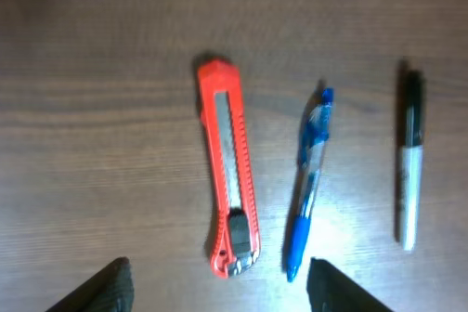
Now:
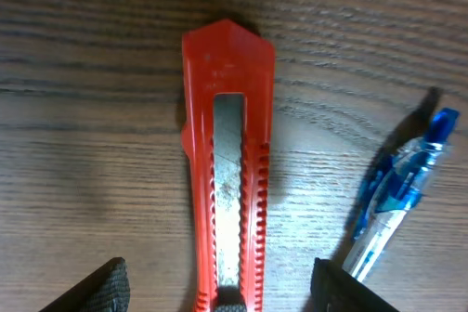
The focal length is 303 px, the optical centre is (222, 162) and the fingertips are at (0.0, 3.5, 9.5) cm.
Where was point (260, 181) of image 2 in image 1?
[242, 135]
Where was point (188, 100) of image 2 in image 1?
[202, 98]
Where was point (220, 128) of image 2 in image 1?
[218, 110]
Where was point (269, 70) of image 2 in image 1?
[238, 80]
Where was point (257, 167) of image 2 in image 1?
[239, 127]
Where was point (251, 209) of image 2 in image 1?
[240, 151]
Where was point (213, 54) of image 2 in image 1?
[211, 75]
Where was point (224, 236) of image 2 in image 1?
[228, 172]
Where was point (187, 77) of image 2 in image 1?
[200, 88]
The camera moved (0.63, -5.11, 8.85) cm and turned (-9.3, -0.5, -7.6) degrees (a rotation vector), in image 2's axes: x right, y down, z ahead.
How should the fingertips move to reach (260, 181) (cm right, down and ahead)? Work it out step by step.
Match in image 1: (242, 135)
Lens distortion: small
Corrected for the turn = (242, 135) rotated by (9.3, 0.5, 7.6) degrees = (252, 88)
Disparity in y = 88 - 181 = -93 px
Pixels from centre = 88 - 162 = -74 px
Depth = (focal length * move down - pixels from centre * move ahead) / disparity = (303 * (-5.11) - (-74) * 8.85) / (-93) = (-1548.33 - (-654.9)) / (-93) = -893.43 / (-93) = 9.6 cm
Right of the camera = (x - centre x) * depth / focal length = (260 - 222) * 9.6 / 303 = 1.2 cm
Down from the camera = (y - centre y) * depth / focal length = (181 - 162) * 9.6 / 303 = 0.6 cm
Offset = (right, down, depth) - fingertips = (1.2, 0.6, 9.6) - (0.0, 3.5, 9.5) = (1.2, -2.9, 0.1) cm
Between the fingers? no
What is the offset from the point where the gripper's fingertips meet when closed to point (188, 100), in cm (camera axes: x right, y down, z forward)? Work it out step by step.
Match in image 1: (202, 98)
Lens distortion: small
Corrected for the turn = (202, 98) rotated by (9.3, 0.5, 7.6) degrees = (216, 42)
Disparity in y = 42 - 100 = -58 px
Pixels from centre = 42 - 162 = -120 px
Depth = (focal length * move down - pixels from centre * move ahead) / disparity = (303 * (-5.11) - (-120) * 8.85) / (-58) = (-1548.33 - (-1062)) / (-58) = -486.33 / (-58) = 8.4 cm
Right of the camera = (x - centre x) * depth / focal length = (188 - 222) * 8.4 / 303 = -0.9 cm
Down from the camera = (y - centre y) * depth / focal length = (100 - 162) * 8.4 / 303 = -1.7 cm
Offset = (right, down, depth) - fingertips = (-0.9, -1.7, 8.4) - (0.0, 3.5, 9.5) = (-0.9, -5.2, -1.1) cm
Between the fingers? no
